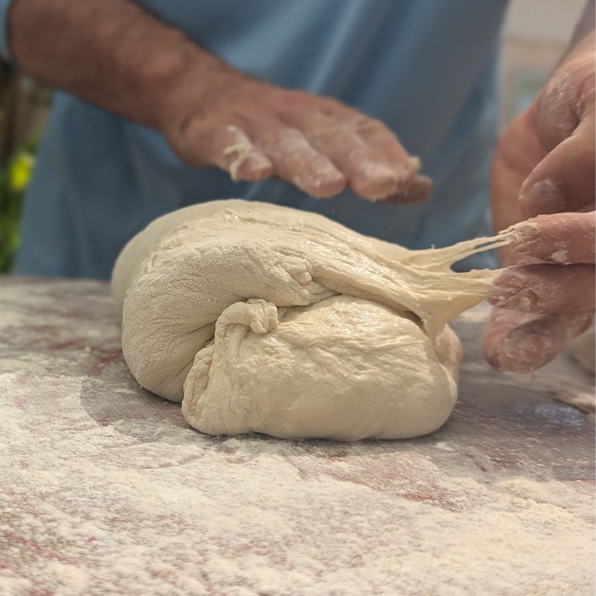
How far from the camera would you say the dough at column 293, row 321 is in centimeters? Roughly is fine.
About 55 centimetres
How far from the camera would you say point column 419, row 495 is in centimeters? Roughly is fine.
About 49 centimetres
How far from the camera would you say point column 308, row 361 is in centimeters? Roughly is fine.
About 53 centimetres
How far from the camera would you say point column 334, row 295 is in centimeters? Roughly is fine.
About 57 centimetres
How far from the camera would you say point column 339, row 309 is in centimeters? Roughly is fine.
About 56 centimetres
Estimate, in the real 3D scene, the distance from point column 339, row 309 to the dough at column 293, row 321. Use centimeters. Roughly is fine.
About 3 centimetres
